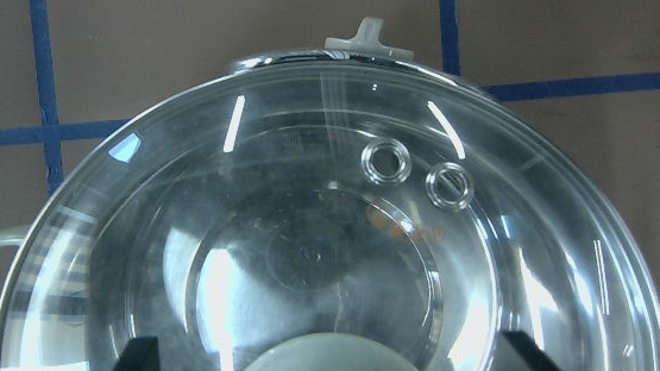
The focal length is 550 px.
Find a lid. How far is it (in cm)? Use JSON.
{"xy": [368, 200], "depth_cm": 27.6}
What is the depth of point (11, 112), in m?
0.329
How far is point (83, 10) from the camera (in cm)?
32.3
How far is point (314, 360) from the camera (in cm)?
16.5
